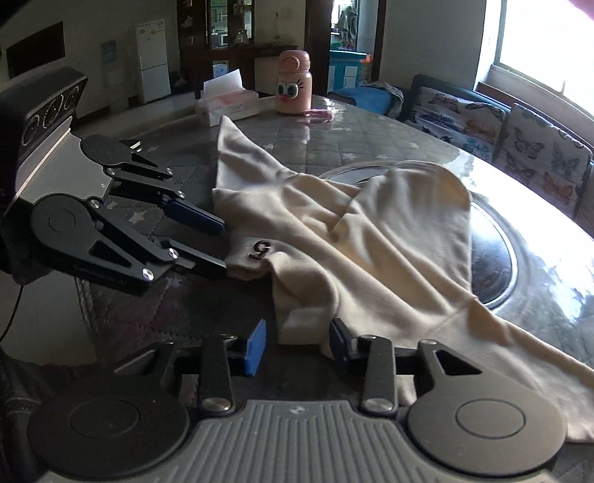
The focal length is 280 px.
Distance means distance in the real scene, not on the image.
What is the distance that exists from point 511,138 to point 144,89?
4630 mm

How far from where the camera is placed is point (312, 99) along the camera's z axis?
68.2 cm

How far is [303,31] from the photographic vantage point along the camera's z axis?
1.993m

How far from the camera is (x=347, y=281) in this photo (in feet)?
0.664

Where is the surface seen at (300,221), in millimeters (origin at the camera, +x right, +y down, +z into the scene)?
(2, -32, 244)

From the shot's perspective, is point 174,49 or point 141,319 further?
point 174,49

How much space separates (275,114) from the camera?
22.12 inches

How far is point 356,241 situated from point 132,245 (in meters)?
0.180

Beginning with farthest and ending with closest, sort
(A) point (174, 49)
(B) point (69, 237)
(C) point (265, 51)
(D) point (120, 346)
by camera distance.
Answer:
(A) point (174, 49), (C) point (265, 51), (D) point (120, 346), (B) point (69, 237)

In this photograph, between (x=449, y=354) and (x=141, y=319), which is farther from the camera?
(x=141, y=319)

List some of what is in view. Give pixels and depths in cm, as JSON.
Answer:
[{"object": "sweatshirt", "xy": [371, 242], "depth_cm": 24.4}, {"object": "pink bottle", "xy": [293, 84], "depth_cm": 50.5}]

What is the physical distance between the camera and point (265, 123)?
51.8cm

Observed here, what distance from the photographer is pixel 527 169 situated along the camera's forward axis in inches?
43.98

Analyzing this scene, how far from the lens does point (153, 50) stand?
292.0cm

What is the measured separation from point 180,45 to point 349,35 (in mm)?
2816

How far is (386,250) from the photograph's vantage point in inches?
9.32

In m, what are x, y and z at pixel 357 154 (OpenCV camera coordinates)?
(0.098, -0.168, 0.421)

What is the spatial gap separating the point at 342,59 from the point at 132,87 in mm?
3302
